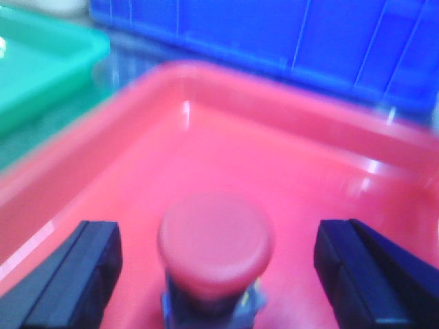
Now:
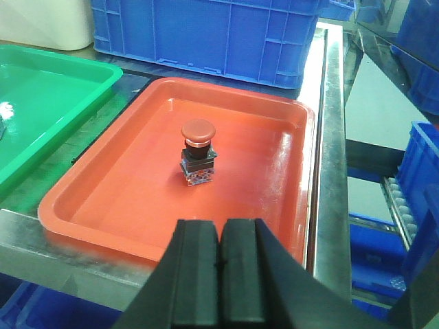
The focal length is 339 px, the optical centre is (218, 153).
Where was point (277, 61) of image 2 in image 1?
[402, 53]
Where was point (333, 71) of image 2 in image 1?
out of view
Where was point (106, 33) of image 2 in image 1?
out of view
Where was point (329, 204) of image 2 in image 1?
out of view
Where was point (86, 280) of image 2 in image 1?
out of view
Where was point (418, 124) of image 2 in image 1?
out of view
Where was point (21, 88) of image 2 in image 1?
out of view
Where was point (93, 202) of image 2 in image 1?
out of view
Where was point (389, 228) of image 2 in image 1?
out of view
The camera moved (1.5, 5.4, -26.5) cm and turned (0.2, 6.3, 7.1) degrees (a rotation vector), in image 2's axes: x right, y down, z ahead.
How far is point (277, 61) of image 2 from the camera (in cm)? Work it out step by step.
In image 1: (402, 53)
Lens distortion: small
Without the rotation = (402, 53) rotated by (-0.2, -6.3, -7.1) degrees = (344, 40)
Disparity in x = 344 - 277 = 67 px
Pixels from centre = 344 - 218 = 126 px
Depth = (focal length × move right - pixels from centre × move ahead) / disparity = (339 × 1.5 - 126 × (-26.5)) / 67 = (508.5 - (-3339)) / 67 = 3847.5 / 67 = 57.4 cm
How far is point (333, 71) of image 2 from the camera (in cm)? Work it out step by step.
In image 1: out of view, so can't triangulate
Depth ≈ 64.4 cm
